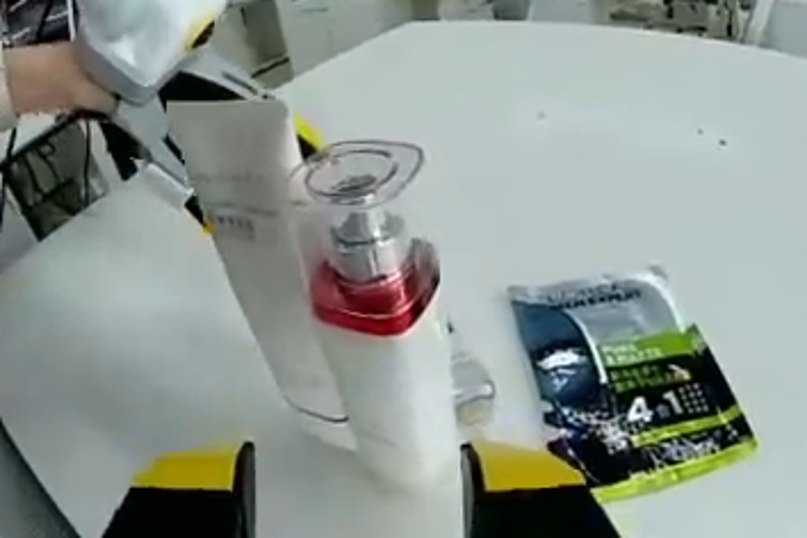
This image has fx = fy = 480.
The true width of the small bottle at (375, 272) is 40 millimetres.
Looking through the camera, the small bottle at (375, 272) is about 144 millimetres away.
